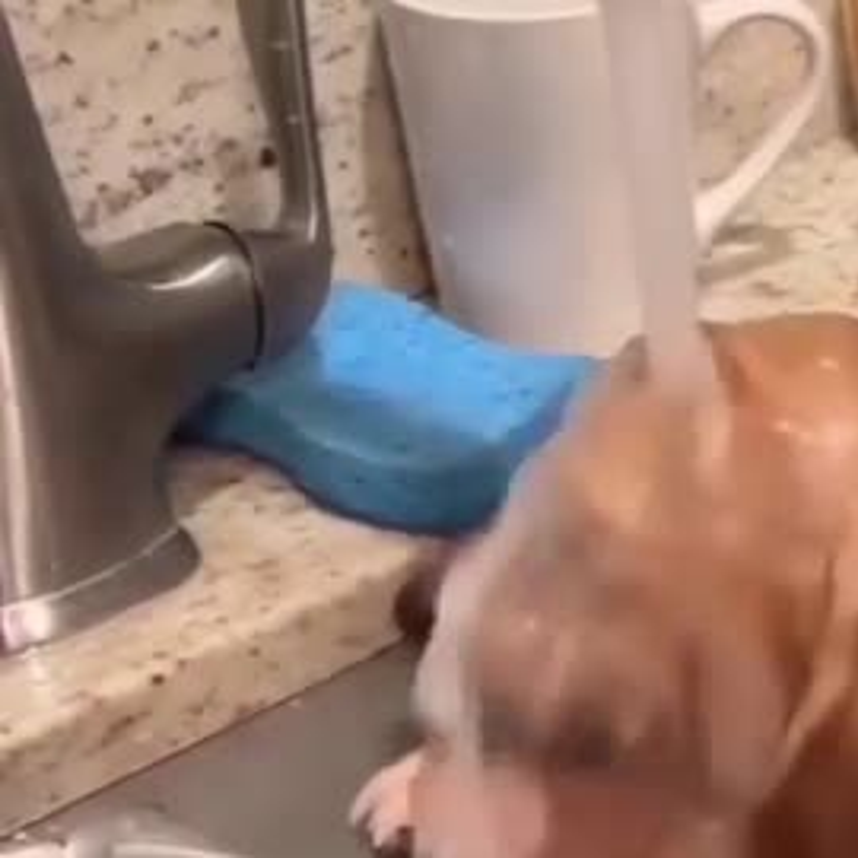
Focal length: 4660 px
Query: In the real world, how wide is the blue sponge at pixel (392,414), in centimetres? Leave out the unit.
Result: 7.2
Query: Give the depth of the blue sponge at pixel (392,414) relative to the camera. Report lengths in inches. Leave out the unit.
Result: 56.3
